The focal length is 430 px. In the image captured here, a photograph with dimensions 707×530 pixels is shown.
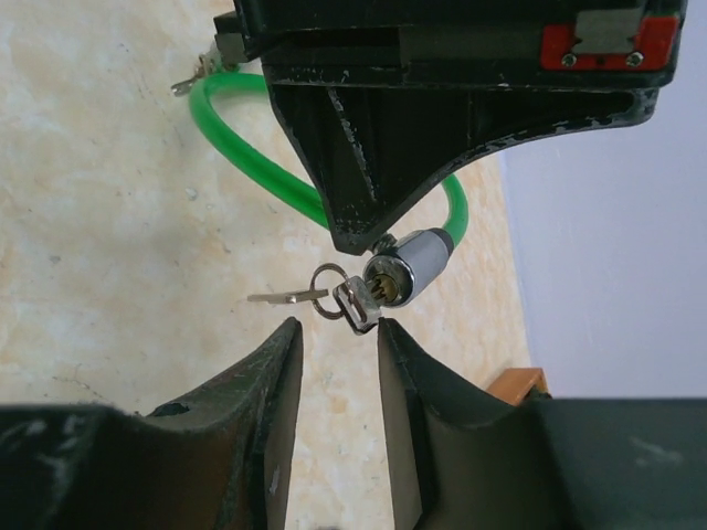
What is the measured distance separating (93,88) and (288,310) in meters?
0.187

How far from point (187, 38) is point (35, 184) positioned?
0.150 meters

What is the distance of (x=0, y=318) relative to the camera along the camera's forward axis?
198 mm

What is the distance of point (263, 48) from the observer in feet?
0.355

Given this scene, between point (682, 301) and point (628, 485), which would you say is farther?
point (682, 301)

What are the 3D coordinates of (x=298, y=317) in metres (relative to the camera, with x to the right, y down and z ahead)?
(-0.042, 0.038, 0.333)

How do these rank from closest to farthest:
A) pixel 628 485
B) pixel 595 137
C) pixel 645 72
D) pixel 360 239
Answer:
pixel 628 485
pixel 645 72
pixel 360 239
pixel 595 137

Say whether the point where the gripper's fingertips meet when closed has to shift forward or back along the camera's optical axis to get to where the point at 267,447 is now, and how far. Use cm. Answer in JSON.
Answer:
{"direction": "back", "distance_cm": 7.1}

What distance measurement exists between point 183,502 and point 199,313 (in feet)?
0.784

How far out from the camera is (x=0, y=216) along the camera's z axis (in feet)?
0.671

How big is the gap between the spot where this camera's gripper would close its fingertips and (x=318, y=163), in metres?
0.059

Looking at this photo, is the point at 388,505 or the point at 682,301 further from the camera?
the point at 682,301

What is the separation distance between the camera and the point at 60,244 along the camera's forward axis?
221 mm

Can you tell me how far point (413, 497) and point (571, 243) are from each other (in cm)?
64.5

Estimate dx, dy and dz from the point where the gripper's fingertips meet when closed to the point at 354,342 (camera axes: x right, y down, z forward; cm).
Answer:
(0.4, 4.4, 22.5)

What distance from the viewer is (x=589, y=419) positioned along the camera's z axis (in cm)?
3.4

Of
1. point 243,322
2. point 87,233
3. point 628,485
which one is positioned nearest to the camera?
point 628,485

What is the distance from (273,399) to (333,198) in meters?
0.095

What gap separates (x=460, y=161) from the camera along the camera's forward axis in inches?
4.63

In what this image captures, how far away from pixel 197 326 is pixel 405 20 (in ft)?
0.758

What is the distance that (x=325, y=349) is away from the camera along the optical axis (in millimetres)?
349

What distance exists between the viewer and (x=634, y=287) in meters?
0.579

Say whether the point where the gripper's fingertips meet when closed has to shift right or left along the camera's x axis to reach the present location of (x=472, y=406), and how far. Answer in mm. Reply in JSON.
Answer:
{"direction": "right", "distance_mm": 24}

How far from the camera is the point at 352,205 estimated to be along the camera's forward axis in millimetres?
163

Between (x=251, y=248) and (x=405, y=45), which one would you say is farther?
(x=251, y=248)

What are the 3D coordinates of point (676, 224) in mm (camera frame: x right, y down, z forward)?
(414, -56, 548)

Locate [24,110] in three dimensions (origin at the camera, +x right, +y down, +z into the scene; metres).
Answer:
(-0.168, -0.081, 0.219)
